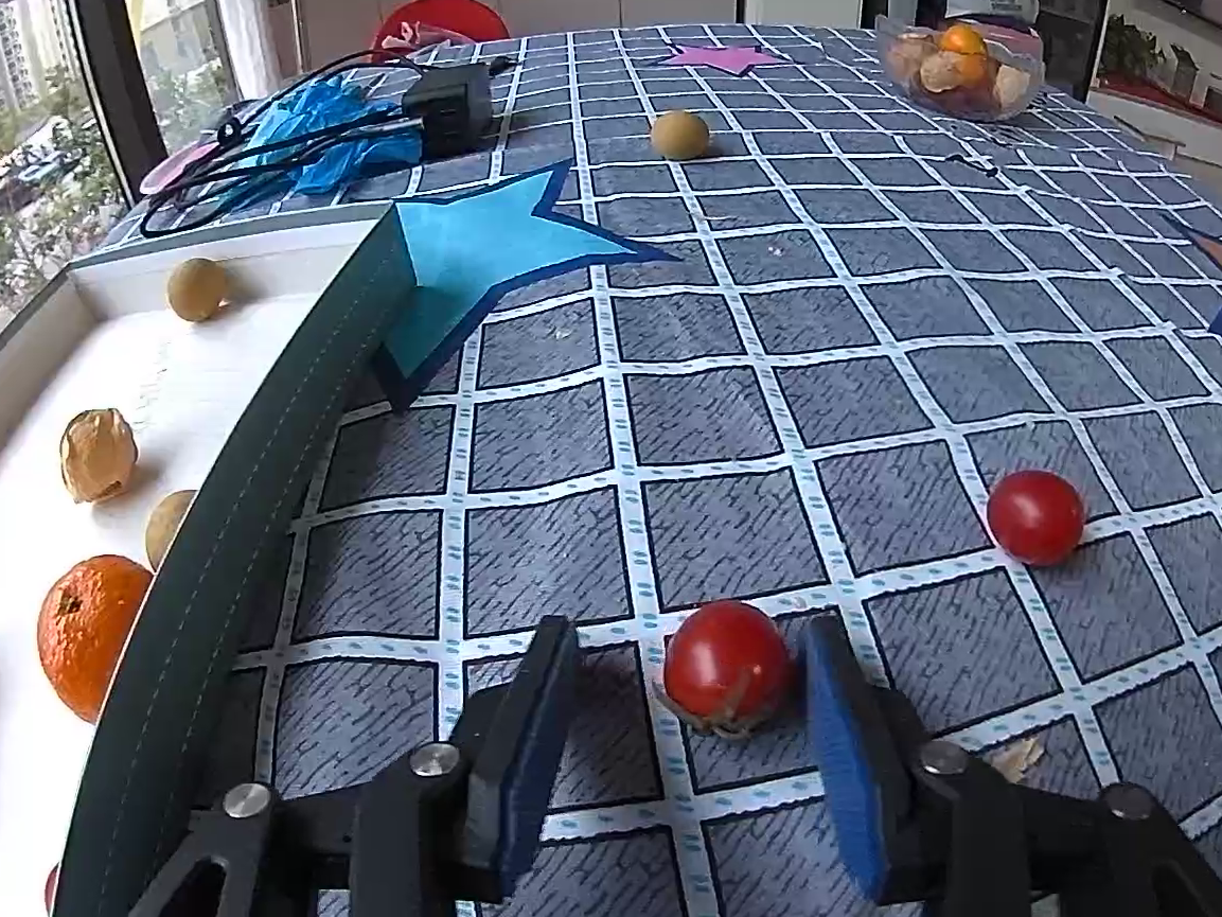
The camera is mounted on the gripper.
> Locate a red cherry tomato and estimate the distance from the camera (centimeters).
(727, 669), 10.3cm
> Give the pixel coordinates of a yellow-brown fruit.
(679, 134)
